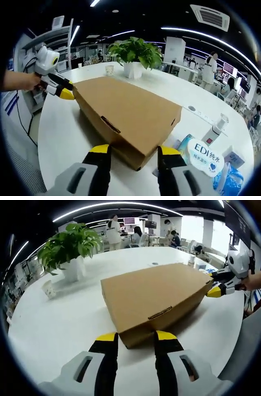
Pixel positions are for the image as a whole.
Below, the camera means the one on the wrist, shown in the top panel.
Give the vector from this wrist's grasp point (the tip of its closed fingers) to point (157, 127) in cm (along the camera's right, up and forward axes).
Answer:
(1.7, 2.7, -2.4)

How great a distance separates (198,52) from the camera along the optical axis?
13.082ft

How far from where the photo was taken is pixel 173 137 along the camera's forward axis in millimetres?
215

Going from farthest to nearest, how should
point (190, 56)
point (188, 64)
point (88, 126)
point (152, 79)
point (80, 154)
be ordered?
point (190, 56) → point (188, 64) → point (152, 79) → point (88, 126) → point (80, 154)

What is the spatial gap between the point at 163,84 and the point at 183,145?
0.505m

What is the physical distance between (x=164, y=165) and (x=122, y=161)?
12.5cm

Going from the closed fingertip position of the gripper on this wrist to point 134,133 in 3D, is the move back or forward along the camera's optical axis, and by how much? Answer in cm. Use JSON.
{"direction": "back", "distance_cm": 3.4}

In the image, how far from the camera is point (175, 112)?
138 millimetres

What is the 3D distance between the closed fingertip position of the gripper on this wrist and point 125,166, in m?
0.079

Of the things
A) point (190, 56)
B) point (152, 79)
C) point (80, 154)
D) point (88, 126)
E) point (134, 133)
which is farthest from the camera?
point (190, 56)

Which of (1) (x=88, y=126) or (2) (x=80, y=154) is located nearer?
(2) (x=80, y=154)

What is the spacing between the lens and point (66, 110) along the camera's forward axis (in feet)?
0.884

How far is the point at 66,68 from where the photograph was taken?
1.439 meters

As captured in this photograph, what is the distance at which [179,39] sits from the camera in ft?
11.524

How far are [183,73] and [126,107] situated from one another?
314.0cm

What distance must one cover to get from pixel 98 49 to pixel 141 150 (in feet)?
24.607

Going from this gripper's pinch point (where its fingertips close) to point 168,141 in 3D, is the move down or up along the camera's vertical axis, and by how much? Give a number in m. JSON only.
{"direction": "down", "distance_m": 0.040}

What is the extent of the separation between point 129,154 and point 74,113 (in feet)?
0.895

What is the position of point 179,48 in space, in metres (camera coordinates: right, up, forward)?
(2.762, 3.466, 3.850)

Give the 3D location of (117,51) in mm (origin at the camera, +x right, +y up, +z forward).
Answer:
(-116, 366, 496)

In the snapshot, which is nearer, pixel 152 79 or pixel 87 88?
pixel 87 88

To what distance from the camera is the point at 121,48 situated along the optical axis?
0.480m

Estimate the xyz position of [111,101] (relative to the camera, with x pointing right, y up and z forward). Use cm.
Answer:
(-3.8, 0.7, 14.5)

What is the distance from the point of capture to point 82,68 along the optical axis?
1.026 meters

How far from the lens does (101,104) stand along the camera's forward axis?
0.133 meters

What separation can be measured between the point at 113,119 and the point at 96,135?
0.135 metres

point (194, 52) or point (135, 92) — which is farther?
point (194, 52)
